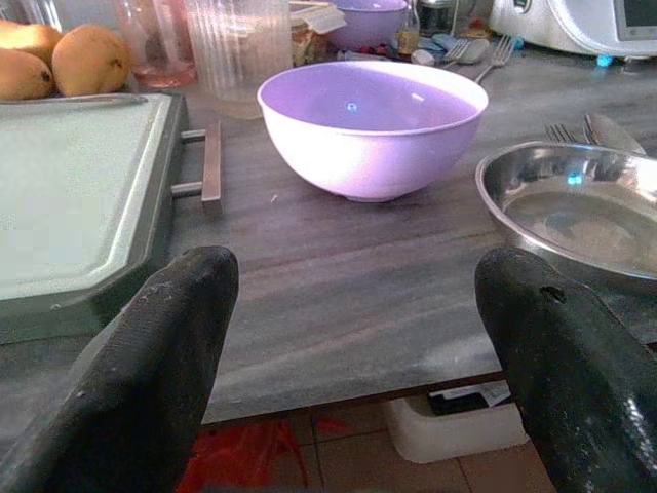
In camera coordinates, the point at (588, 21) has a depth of 0.521 m.
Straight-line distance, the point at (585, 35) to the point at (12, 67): 0.638 m.
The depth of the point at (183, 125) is 0.363 m.
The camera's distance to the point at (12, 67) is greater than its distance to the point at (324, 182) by 0.139 m.
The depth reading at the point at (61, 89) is 0.395 m.
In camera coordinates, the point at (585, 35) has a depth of 0.520 m.
